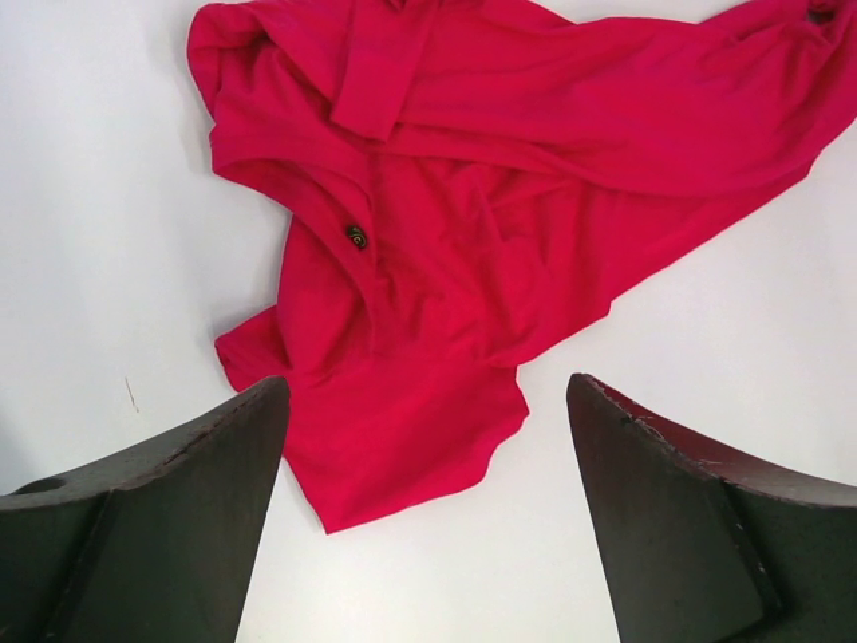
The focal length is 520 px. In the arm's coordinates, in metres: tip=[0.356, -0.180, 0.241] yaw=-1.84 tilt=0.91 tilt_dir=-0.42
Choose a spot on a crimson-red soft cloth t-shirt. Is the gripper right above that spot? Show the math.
Crimson-red soft cloth t-shirt: pixel (486, 166)
Going straight down, the gripper lands at: (374, 357)
Gap right in the image ≈ 0.082 m
Gap up in the image ≈ 0.136 m
Image right, in the arm's axes = (cos(yaw), sin(yaw)) = (cos(-1.84), sin(-1.84)) = (-0.266, -0.964)
Image up, in the arm's axes = (-sin(yaw), cos(yaw)) = (0.964, -0.266)
Move = gap right * image right + gap up * image up = 0.082 * (-0.266, -0.964) + 0.136 * (0.964, -0.266) = (0.109, -0.115) m
Goal = tip + move = (0.356, -0.180) + (0.109, -0.115) = (0.465, -0.295) m
Distance to move = sqrt(0.109^2 + (-0.115)^2) = 0.158 m
Lined up (within 0.02 m)? 0.158 >= 0.02, so no
